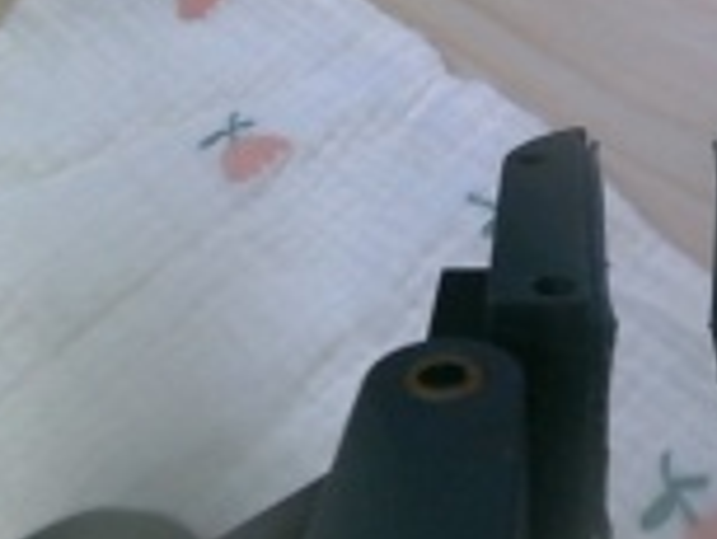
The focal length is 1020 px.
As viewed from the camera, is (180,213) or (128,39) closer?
(180,213)

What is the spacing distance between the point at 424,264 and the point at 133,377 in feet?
0.220

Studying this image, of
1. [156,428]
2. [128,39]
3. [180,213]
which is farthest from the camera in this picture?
[128,39]

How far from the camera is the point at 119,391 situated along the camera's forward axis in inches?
9.38

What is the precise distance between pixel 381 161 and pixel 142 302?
64 mm

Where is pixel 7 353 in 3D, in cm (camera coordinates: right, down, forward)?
(-7.7, 1.8, 25.5)

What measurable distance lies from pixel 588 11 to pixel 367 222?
8.3 centimetres

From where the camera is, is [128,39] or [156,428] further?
[128,39]

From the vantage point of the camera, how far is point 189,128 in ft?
0.919

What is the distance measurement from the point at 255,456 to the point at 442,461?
0.159 meters

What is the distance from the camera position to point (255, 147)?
269 mm

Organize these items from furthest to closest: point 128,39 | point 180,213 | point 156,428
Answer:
point 128,39, point 180,213, point 156,428

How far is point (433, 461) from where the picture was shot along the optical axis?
63mm

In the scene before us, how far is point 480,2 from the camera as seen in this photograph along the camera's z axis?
10.88 inches

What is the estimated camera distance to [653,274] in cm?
21.1

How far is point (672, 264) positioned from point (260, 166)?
0.108 metres

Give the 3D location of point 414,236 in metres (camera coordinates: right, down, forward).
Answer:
(0.014, -0.008, 0.237)

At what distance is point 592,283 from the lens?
76 mm

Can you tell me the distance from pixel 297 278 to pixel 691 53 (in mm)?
110

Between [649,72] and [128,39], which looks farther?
[128,39]

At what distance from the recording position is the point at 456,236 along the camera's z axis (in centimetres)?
23.3

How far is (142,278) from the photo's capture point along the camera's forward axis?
0.836ft

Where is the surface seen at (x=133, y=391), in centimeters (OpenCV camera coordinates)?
(-4.6, 2.5, 23.7)
